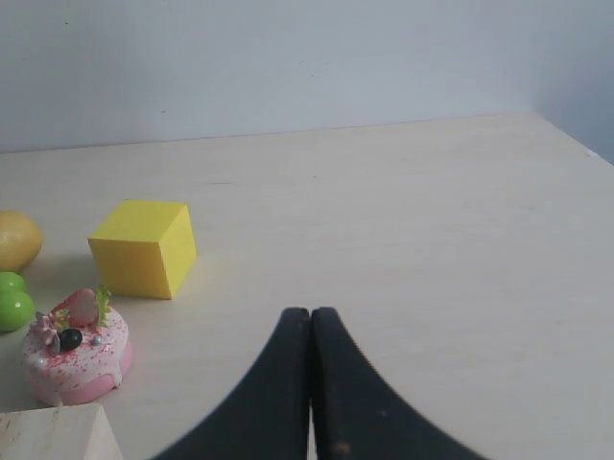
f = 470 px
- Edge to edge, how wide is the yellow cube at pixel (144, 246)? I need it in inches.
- 3.5 inches
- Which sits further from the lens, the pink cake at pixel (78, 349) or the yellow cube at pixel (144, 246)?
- the yellow cube
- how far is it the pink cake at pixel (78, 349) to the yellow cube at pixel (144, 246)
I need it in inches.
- 3.5 inches
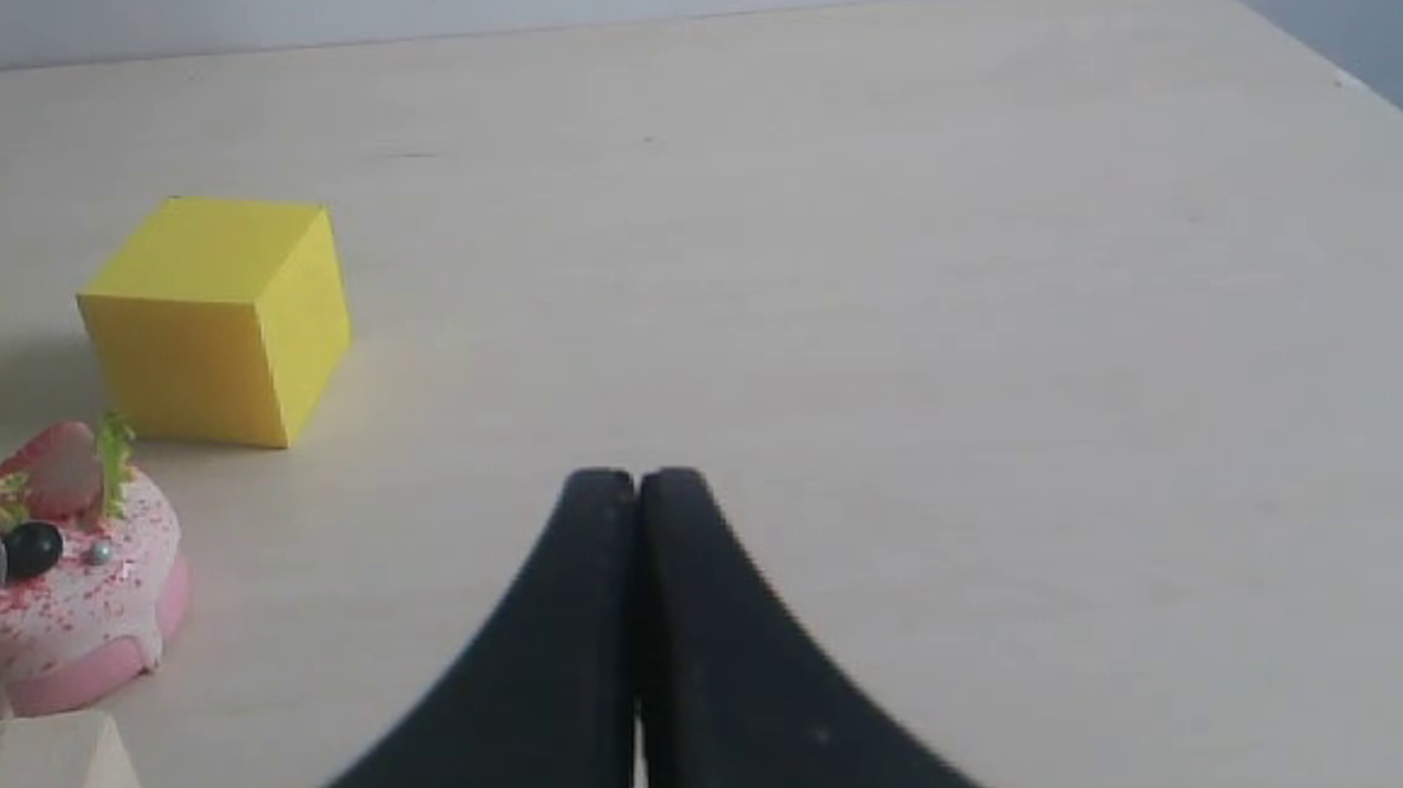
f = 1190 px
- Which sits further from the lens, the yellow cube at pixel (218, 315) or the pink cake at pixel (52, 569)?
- the yellow cube
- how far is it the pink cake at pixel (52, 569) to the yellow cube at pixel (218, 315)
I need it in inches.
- 3.5 inches
